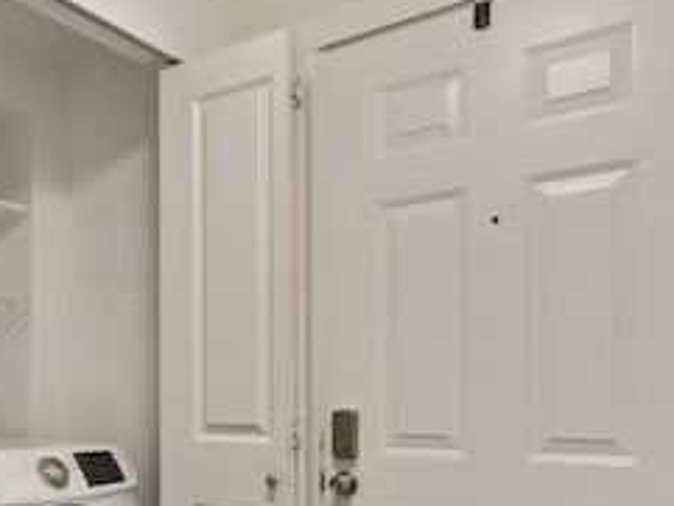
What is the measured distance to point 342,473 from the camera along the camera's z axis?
6.81ft

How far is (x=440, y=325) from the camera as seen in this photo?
2027mm

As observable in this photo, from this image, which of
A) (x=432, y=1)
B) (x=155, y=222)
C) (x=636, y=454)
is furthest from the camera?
(x=155, y=222)

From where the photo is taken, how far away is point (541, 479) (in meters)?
1.86

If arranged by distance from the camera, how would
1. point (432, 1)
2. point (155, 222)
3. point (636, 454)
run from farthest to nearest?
1. point (155, 222)
2. point (432, 1)
3. point (636, 454)

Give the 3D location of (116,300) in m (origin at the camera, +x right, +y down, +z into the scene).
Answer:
(-0.76, 0.16, 2.63)

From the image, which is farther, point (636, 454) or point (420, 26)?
point (420, 26)

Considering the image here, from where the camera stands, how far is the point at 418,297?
2063 millimetres

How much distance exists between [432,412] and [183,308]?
2.38ft

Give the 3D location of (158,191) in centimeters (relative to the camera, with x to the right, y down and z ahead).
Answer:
(-58, -19, 254)

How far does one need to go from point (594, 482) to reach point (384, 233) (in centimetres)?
78

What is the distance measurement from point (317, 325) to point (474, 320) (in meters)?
0.42

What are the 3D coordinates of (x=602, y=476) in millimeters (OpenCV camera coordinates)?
(568, 500, 1818)

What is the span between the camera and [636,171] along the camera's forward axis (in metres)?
1.89

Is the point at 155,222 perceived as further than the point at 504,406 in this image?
Yes

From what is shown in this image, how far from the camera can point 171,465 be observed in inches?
83.8

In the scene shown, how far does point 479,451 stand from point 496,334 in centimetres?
28

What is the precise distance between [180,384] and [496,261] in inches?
34.8

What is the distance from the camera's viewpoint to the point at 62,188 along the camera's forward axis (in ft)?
9.18

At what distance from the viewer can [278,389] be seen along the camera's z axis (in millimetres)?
2011

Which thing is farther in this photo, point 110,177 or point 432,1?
point 110,177

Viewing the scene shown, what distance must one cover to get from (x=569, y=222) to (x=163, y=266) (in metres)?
1.05

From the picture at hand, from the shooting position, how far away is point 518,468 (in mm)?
1889
